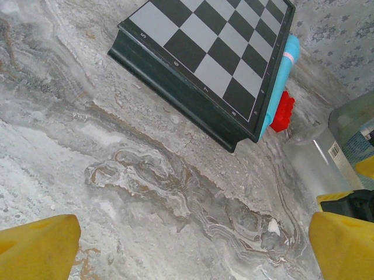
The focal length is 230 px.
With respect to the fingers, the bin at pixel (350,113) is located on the right.
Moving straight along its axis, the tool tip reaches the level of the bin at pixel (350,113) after thirty-three centimetres.
